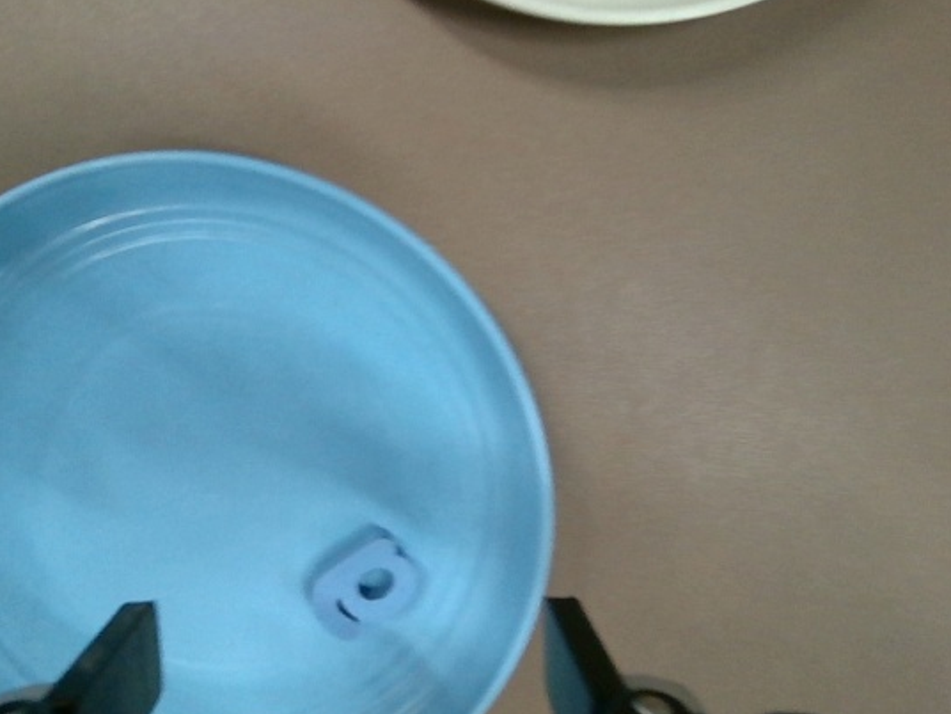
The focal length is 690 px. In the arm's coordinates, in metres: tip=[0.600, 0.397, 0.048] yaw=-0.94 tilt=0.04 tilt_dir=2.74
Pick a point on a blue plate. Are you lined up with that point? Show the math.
Blue plate: at (39, 377)
Spot straight below the gripper: (365, 539)
Error right in the picture ≈ -0.095 m
Error up in the picture ≈ 0.051 m
Picture right, in the arm's axes = (cos(yaw), sin(yaw)) = (cos(-0.94), sin(-0.94)) = (0.590, -0.808)
Picture up, in the arm's axes = (-sin(yaw), cos(yaw)) = (0.808, 0.590)
Move = error right × picture right + error up × picture up = -0.095 × (0.590, -0.808) + 0.051 × (0.808, 0.590) = (-0.015, 0.107) m
Target = tip + move = (0.600, 0.397) + (-0.015, 0.107) = (0.585, 0.504) m
Length of the move = √((-0.015)² + 0.107²) = 0.108 m
Lined up (within 0.02 m)? 0.108 ≥ 0.02, so no
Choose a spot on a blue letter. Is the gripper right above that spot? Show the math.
Blue letter: at (362, 583)
Spot straight below the gripper: (365, 539)
Error right in the picture ≈ -0.002 m
Error up in the picture ≈ -0.015 m
Picture right, in the arm's axes = (cos(yaw), sin(yaw)) = (cos(-0.94), sin(-0.94)) = (0.590, -0.808)
Picture up, in the arm's axes = (-sin(yaw), cos(yaw)) = (0.808, 0.590)
Move = error right × picture right + error up × picture up = -0.002 × (0.590, -0.808) + (-0.015) × (0.808, 0.590) = (-0.013, -0.007) m
Target = tip + move = (0.600, 0.397) + (-0.013, -0.007) = (0.587, 0.390) m
Length of the move = √((-0.013)² + (-0.007)²) = 0.015 m
Lined up (within 0.02 m)? 0.015 < 0.02, so yes
